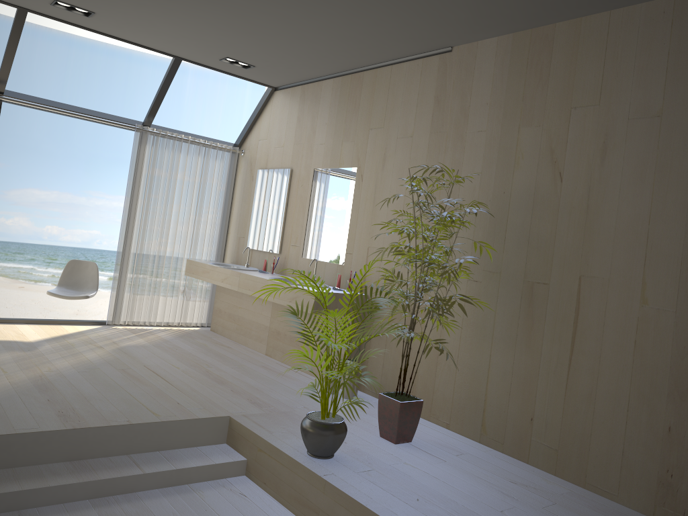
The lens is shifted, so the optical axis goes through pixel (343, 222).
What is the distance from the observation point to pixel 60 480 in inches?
115

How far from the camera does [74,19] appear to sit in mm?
5085

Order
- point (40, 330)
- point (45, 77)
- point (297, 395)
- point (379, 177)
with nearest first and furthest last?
point (297, 395) < point (379, 177) < point (40, 330) < point (45, 77)

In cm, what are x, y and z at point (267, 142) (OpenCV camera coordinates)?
(-83, -88, 649)

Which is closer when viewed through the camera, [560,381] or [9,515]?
[9,515]

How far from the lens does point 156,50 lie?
565 cm

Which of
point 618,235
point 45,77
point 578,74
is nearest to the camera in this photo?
point 618,235

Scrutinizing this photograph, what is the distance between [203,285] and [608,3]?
4927mm

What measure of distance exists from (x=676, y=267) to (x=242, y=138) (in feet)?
16.1

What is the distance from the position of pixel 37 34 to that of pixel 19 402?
1385 cm

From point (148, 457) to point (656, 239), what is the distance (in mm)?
3026

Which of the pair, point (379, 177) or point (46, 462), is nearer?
point (46, 462)

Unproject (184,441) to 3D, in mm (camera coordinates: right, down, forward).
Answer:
(-951, 1304, 3545)

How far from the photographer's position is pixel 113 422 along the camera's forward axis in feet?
10.9

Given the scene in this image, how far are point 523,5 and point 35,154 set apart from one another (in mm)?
14211

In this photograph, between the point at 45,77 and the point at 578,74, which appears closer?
the point at 578,74

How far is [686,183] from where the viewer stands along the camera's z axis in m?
3.09

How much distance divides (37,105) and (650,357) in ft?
17.6

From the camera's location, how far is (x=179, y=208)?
644cm

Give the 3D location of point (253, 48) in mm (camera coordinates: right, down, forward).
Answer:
(-790, -1523, 5197)

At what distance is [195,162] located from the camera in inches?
258

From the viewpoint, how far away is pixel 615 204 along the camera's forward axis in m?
3.37

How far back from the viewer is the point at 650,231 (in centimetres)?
320
